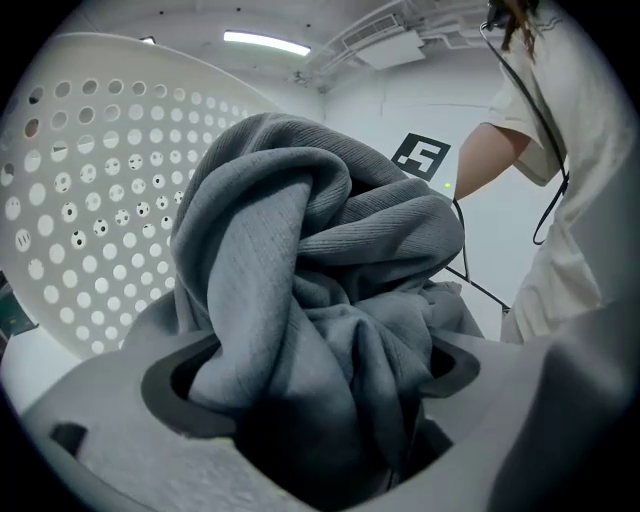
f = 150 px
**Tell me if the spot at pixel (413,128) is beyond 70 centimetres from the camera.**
yes

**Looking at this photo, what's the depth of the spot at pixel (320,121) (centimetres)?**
312.4

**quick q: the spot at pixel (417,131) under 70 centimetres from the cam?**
no

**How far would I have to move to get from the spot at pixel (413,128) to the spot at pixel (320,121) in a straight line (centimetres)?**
253.6

